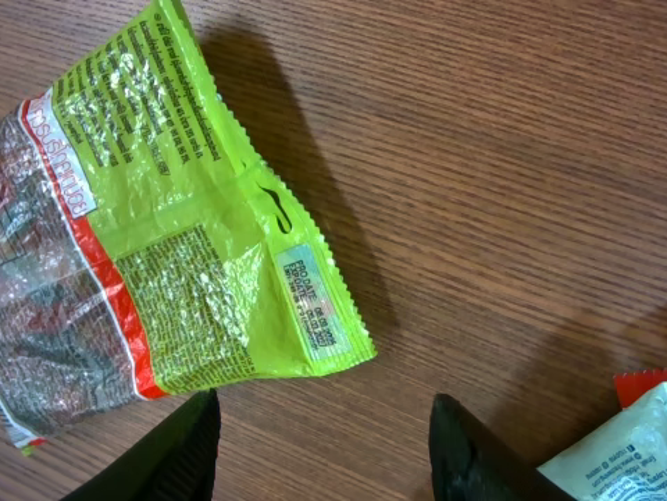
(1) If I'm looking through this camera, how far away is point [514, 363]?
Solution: About 16.2 cm
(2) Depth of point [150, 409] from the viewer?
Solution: About 20.0 cm
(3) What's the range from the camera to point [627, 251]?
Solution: About 14.9 cm
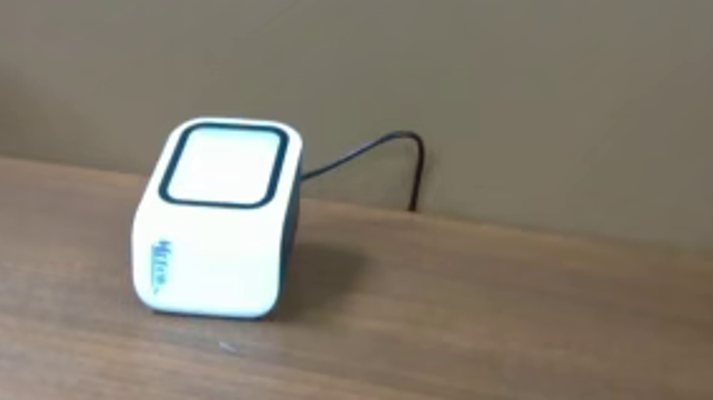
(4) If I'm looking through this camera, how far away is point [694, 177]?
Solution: About 57.9 cm
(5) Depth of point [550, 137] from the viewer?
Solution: About 59.7 cm
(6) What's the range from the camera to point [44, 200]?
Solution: About 64.5 cm
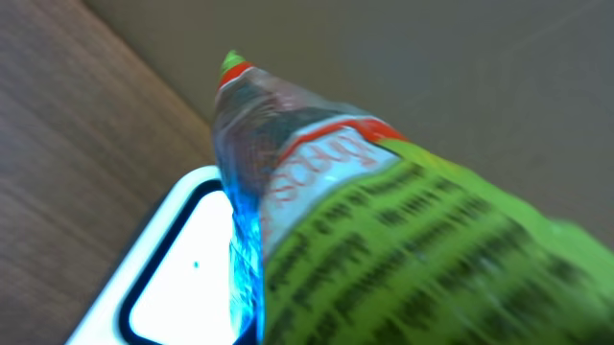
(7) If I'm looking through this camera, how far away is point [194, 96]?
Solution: About 27.3 cm
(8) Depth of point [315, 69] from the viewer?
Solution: About 21.8 cm
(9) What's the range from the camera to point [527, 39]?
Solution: About 16.6 cm
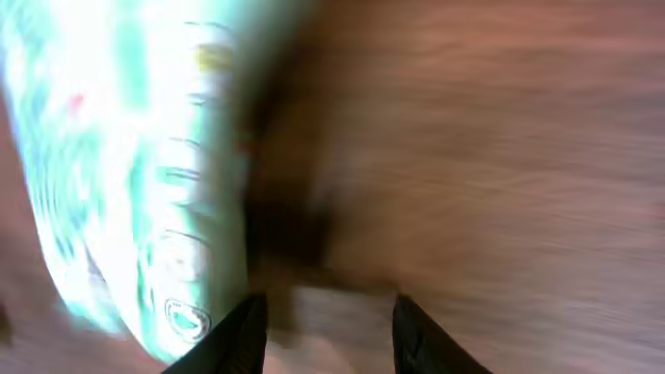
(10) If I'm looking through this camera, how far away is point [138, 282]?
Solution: About 11.8 cm
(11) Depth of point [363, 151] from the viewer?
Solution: About 8.8 cm
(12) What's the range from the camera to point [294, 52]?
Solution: About 8.6 cm
